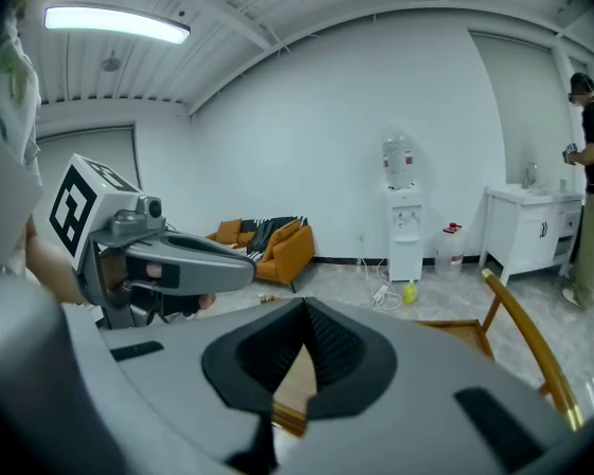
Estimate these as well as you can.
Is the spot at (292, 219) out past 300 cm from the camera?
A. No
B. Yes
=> A. No
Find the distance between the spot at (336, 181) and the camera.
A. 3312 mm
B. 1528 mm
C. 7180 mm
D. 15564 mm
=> B. 1528 mm
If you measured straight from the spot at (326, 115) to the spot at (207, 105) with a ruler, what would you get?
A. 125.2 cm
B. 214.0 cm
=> B. 214.0 cm
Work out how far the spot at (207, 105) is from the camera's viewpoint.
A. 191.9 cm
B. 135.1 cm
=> A. 191.9 cm
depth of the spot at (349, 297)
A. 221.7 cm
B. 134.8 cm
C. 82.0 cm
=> B. 134.8 cm
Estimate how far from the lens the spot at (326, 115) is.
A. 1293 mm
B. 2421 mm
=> A. 1293 mm
